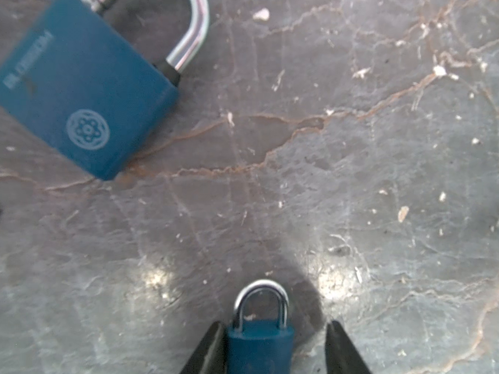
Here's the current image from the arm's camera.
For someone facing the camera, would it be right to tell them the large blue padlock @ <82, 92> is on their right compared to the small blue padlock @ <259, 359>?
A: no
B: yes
B
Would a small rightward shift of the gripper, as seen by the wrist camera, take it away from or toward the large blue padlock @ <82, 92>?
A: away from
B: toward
A
